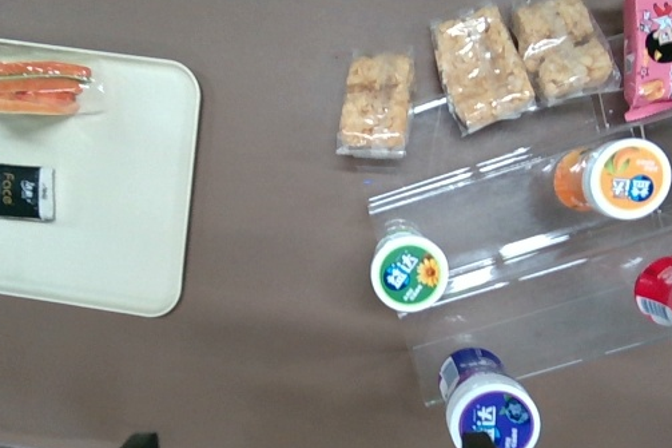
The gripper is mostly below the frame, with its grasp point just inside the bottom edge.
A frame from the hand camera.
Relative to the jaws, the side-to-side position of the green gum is 5.2 cm right.
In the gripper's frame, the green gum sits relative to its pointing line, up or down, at 1.8 cm up.
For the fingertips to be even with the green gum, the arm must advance 21.4 cm.
